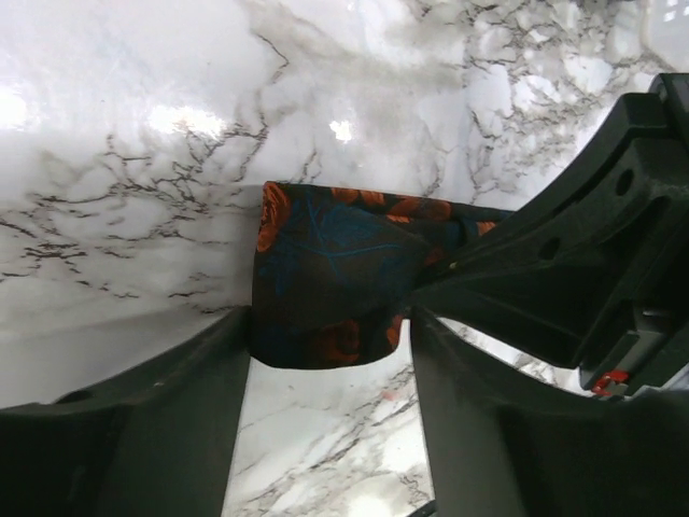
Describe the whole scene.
A dark piece of fabric or a soft pouch with orange and blue patterning lies on a glossy white surface with grey and brown marble veining. A black mechanical gripper reaches in from the right, and blurry dark fingers show along the bottom edge. Bright reflections of light appear on the surface.
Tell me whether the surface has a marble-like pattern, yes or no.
Yes, it has a marble-like pattern.
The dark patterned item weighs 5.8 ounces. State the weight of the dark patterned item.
5.8 ounces
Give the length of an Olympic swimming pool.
50 metres
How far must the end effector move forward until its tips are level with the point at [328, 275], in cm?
1.8
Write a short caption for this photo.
A black gripper beside a dark patterned item on a marbled surface.
